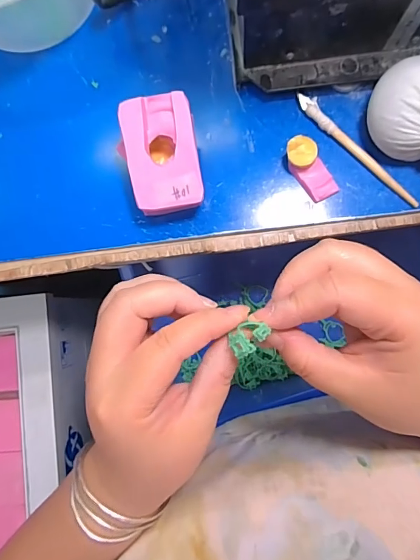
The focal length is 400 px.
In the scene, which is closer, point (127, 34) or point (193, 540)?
point (193, 540)

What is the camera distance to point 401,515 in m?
0.20

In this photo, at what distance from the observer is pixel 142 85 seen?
30.3cm

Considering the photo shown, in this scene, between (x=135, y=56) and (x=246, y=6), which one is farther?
(x=135, y=56)

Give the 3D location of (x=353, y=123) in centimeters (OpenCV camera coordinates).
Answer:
(10.5, -11.5, 28.7)

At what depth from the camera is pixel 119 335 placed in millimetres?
188

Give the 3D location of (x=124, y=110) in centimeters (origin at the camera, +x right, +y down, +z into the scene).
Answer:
(-5.5, -10.8, 25.4)

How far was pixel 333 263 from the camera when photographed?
0.18 m

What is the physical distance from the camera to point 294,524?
0.22 metres

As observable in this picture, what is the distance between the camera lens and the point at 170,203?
267 mm

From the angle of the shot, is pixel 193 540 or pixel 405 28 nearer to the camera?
pixel 193 540

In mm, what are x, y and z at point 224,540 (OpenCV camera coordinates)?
(8, 141, 220)

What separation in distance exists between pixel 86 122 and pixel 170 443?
23.9 centimetres

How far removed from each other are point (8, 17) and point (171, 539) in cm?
37.9

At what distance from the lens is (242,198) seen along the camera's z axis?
0.29 m

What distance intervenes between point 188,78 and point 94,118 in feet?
0.25

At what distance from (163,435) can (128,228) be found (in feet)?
0.52

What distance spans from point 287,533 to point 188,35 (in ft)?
1.12

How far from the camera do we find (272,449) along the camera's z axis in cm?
27.3

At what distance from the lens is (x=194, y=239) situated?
294 millimetres

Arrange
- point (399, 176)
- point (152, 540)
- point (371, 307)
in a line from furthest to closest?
point (399, 176)
point (152, 540)
point (371, 307)

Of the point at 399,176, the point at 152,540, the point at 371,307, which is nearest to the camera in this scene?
the point at 371,307

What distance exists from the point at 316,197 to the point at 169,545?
0.23m
